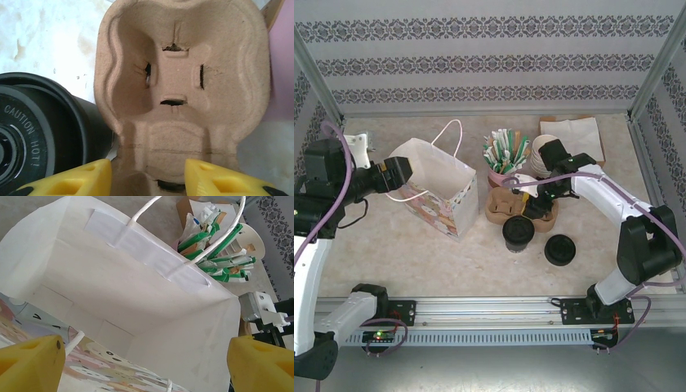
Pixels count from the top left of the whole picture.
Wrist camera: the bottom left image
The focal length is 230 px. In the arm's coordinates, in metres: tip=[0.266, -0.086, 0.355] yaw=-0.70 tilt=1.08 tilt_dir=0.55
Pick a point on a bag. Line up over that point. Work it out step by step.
Bag: pixel (126, 286)
Going straight down, the gripper lands at: (37, 383)
Error right in the picture ≈ 0.073 m
Error up in the picture ≈ 0.119 m
Picture right, in the arm's axes = (cos(yaw), sin(yaw)) = (cos(-0.70), sin(-0.70)) = (0.765, -0.644)
Picture up, in the arm's axes = (-sin(yaw), cos(yaw)) = (0.644, 0.765)
Move = error right × picture right + error up × picture up = 0.073 × (0.765, -0.644) + 0.119 × (0.644, 0.765) = (0.132, 0.044) m
Target = tip + move = (0.266, -0.086) + (0.132, 0.044) = (0.398, -0.042) m
Distance to move = √(0.132² + 0.044²) = 0.139 m
Lined up to begin with (within 0.02 m)? 0.139 ≥ 0.02, so no
